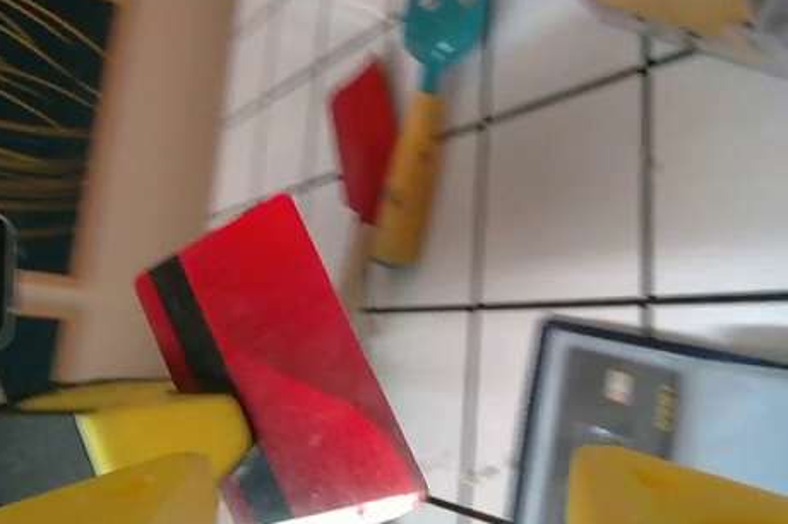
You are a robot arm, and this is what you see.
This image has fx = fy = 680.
> If the two were slid sideways, each keeping its distance from the camera, until they overlapped in the picture, which of the teal rake located at (430, 74) or the red card located at (283, 365) would be partly hidden?
the teal rake
> After mirroring the image left-to-right, is the grey credit card located at (607, 408) on the left or right side?
left
> Of left or right, which half of the picture lacks the grey credit card located at (607, 408)?
left
> If a ripple spread out evenly in all directions from the camera, which object would it pass first, the grey credit card located at (607, 408) or the red card located at (283, 365)?
the red card
> If pixel rows were numbered from the bottom of the photo upward, which of the teal rake located at (430, 74) or the grey credit card located at (607, 408) would sit on a lower-numbered row?
the grey credit card
